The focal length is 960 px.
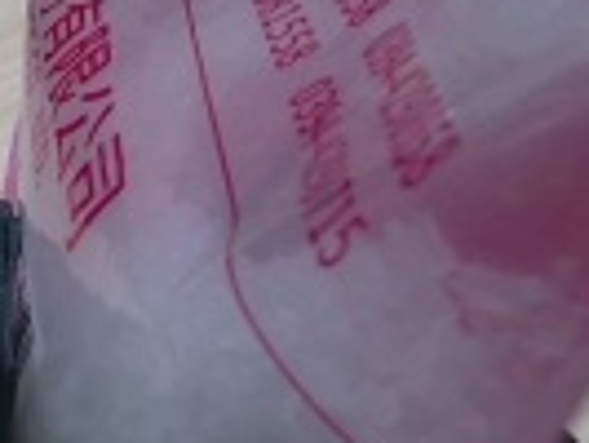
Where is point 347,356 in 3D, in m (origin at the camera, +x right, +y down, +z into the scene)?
(0.003, 0.009, 0.066)

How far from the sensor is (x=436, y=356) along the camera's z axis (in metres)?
0.065

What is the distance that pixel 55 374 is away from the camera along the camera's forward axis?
0.258ft

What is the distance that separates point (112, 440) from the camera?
7.3 cm

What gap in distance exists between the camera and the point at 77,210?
0.281 feet

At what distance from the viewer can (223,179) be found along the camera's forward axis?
0.077 meters

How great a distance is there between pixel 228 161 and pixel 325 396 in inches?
0.83

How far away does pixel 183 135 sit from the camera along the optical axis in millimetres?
81

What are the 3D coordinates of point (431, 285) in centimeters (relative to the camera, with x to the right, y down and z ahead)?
(0.8, 0.4, 6.6)

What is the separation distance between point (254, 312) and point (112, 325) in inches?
0.54

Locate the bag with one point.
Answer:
[440, 157]

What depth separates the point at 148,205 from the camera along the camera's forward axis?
0.080m

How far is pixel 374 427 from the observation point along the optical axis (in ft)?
0.212

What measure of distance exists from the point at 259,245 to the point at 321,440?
0.049ft
